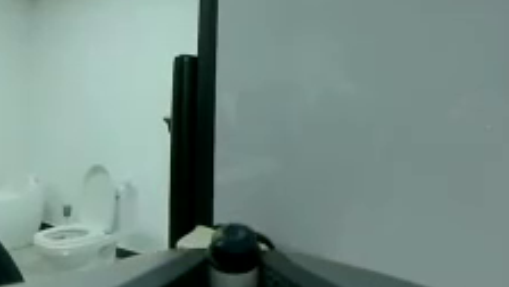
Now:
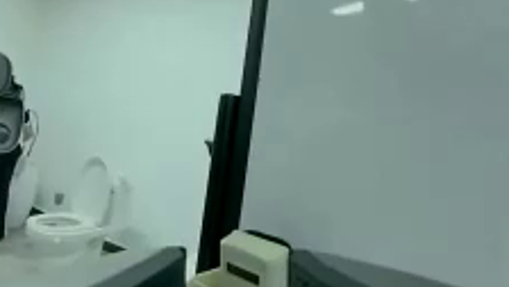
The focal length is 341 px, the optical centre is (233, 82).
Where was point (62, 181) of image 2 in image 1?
[68, 192]
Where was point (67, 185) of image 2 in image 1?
[72, 196]
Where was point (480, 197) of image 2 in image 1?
out of view
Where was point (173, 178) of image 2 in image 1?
hidden
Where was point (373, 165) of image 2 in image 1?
[375, 112]
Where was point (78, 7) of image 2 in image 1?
[64, 16]
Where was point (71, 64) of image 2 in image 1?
[64, 74]
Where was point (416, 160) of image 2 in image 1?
[434, 97]
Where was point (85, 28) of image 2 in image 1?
[73, 35]
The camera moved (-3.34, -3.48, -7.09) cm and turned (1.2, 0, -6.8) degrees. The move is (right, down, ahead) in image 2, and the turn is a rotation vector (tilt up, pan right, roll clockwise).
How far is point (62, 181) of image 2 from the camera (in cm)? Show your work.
In image 1: (68, 192)
Lens distortion: too large to triangulate
Depth ≈ 338.3 cm
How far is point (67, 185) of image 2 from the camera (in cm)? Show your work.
In image 1: (72, 196)
Lens distortion: too large to triangulate
Depth ≈ 334.0 cm
